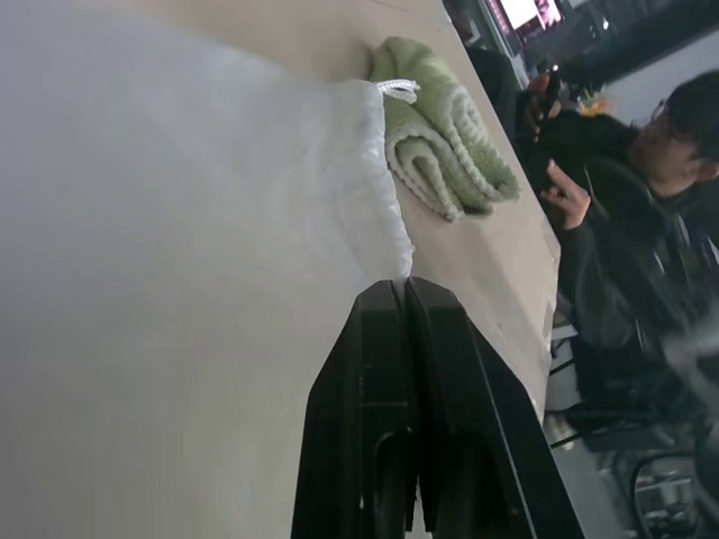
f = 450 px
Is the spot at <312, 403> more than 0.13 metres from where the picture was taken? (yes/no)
No
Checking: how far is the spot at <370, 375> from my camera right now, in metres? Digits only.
0.063
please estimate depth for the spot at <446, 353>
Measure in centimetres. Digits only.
6.6
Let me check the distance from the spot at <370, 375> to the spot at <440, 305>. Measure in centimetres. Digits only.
2.0
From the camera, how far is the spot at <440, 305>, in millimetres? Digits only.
76
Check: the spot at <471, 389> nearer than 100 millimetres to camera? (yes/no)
Yes
